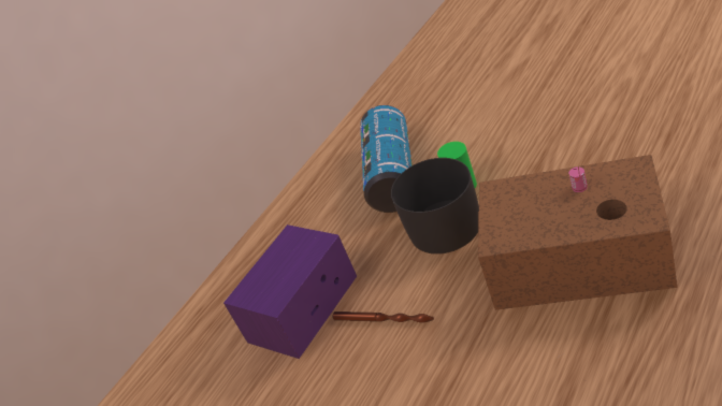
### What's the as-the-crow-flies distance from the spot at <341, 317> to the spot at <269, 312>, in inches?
2.9 inches

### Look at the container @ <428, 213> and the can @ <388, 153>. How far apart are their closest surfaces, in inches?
0.3 inches

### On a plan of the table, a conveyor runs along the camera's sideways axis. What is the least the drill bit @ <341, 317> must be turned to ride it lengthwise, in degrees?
18 deg

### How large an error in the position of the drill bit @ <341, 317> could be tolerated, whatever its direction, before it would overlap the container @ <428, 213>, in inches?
3.0 inches

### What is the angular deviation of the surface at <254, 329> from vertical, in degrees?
0 deg

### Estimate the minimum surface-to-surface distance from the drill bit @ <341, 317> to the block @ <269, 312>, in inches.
0.3 inches

